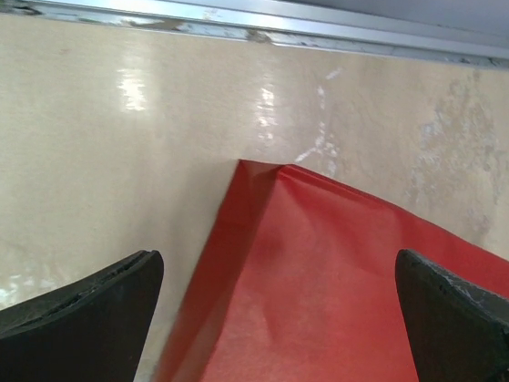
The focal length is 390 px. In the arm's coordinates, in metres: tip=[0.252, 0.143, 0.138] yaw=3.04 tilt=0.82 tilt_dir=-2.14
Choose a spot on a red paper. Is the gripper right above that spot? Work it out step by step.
Red paper: pixel (287, 338)
Spot straight below the gripper: (202, 204)
Offset right in the image ≈ 0.023 m
Offset up in the image ≈ -0.059 m
Image right, in the arm's axes = (cos(yaw), sin(yaw)) = (cos(3.04), sin(3.04)) = (-0.995, 0.101)
Image up, in the arm's axes = (-sin(yaw), cos(yaw)) = (-0.101, -0.995)
Move = offset right × image right + offset up × image up = 0.023 × (-0.995, 0.101) + (-0.059) × (-0.101, -0.995) = (-0.017, 0.061) m
Goal = tip + move = (0.252, 0.143) + (-0.017, 0.061) = (0.235, 0.204) m
Length of the move = √((-0.017)² + 0.061²) = 0.063 m
Lined up (within 0.02 m)? 0.063 ≥ 0.02, so no
